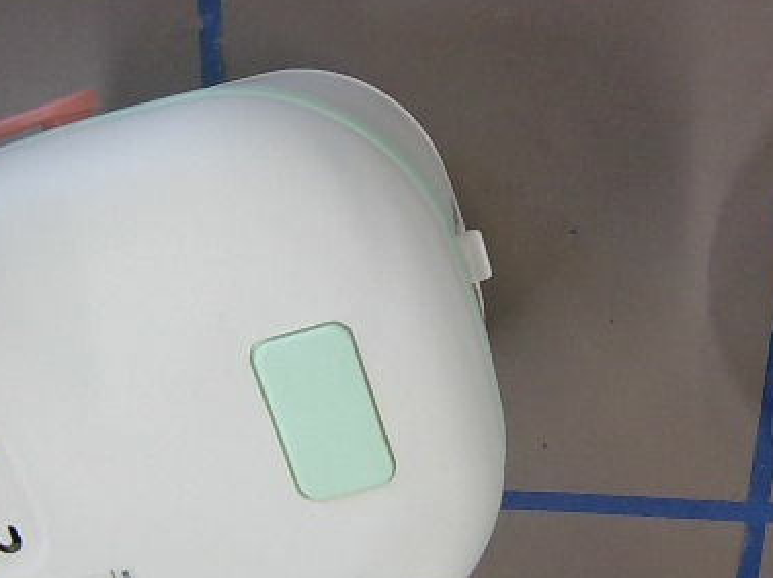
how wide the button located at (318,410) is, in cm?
2.6 cm

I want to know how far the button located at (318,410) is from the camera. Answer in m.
0.233 m

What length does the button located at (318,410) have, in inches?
1.8 in

